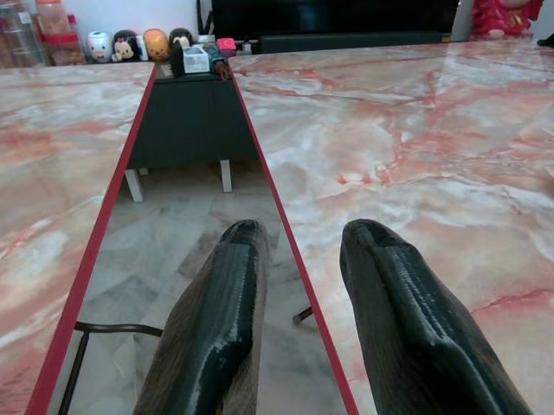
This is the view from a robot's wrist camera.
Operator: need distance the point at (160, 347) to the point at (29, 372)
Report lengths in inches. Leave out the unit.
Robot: 6.9
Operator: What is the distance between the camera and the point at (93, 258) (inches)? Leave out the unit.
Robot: 10.5
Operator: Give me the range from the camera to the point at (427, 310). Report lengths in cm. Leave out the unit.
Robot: 6.1
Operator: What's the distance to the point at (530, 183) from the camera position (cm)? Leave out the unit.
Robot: 31.8
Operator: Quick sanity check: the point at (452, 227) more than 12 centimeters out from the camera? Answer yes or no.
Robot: yes
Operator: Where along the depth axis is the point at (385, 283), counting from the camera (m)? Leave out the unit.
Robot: 0.068
